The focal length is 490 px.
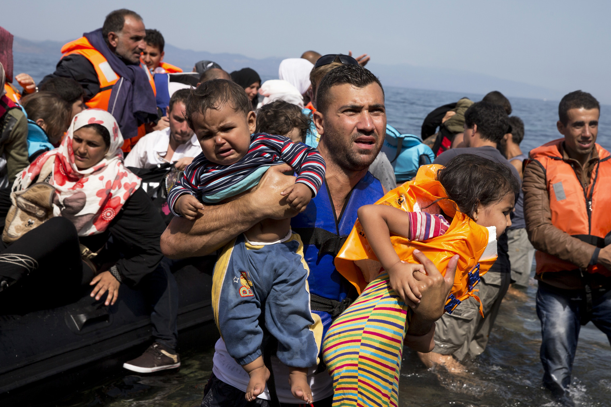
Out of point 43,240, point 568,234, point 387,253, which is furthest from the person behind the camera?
point 568,234

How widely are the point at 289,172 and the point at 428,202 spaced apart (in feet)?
2.12

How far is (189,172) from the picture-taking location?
225cm

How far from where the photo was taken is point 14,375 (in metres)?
3.36

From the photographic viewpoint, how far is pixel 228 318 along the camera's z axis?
205 centimetres

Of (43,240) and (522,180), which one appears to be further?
(522,180)

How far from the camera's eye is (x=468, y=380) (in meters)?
5.03

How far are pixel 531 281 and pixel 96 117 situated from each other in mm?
7817

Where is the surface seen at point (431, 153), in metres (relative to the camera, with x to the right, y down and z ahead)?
(1.41, -0.55, 5.50)

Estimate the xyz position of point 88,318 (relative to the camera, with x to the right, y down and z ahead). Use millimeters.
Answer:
(-1691, 897, 3824)

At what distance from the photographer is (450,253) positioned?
2.01 metres

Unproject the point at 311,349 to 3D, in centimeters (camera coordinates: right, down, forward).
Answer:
(3, 61, 205)

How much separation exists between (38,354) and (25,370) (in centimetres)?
13

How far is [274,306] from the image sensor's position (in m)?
2.07

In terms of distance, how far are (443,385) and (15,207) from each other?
13.4 feet

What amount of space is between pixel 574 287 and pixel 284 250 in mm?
3067

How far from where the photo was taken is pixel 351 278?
7.40 feet

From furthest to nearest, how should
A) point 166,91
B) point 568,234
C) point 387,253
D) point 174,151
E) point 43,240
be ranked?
1. point 166,91
2. point 174,151
3. point 568,234
4. point 43,240
5. point 387,253

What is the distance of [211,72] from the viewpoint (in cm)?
662

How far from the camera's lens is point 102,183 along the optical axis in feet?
11.6

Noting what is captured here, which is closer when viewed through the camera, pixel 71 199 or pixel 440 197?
pixel 440 197

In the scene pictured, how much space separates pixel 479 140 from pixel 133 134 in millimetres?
3869
